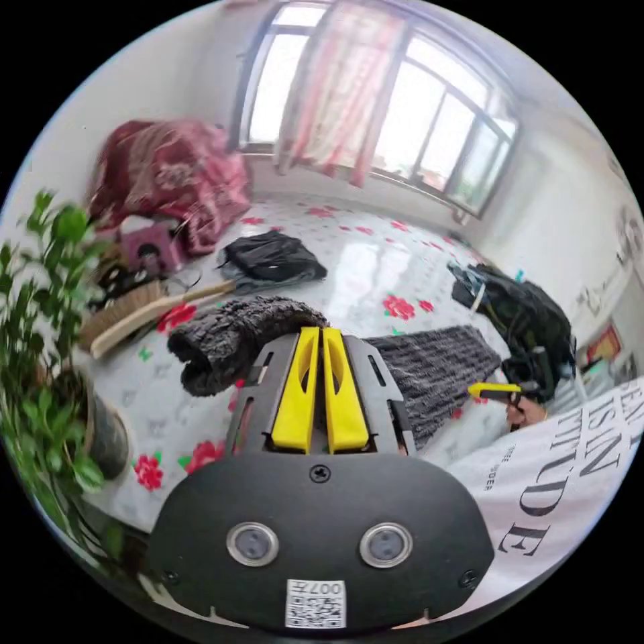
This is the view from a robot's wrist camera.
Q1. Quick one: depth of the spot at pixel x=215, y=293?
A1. 0.53 metres.

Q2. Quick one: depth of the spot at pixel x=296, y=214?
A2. 1.19 metres.

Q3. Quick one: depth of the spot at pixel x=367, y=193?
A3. 1.57 metres.

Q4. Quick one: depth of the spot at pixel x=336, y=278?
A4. 0.76 metres.

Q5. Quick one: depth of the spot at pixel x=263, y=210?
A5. 1.15 metres.

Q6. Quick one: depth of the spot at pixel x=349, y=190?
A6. 1.52 metres.

